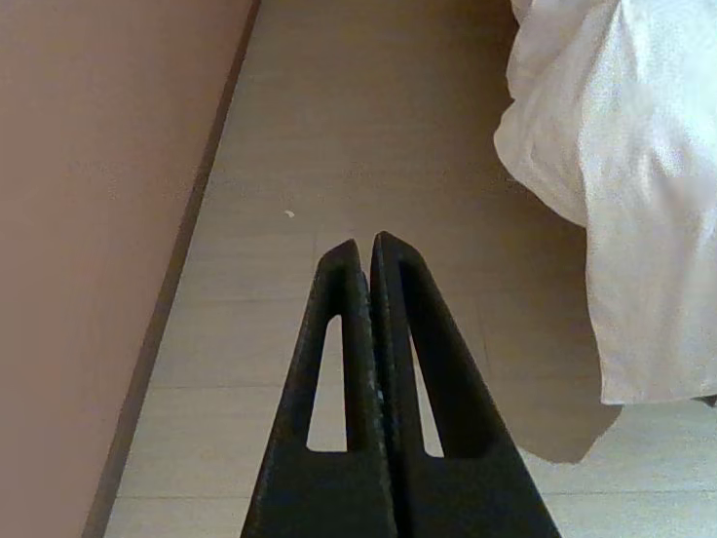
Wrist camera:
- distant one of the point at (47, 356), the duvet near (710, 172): the point at (47, 356)
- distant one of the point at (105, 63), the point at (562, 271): the point at (562, 271)
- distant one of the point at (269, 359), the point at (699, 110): the point at (269, 359)
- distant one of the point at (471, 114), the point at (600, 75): the point at (471, 114)
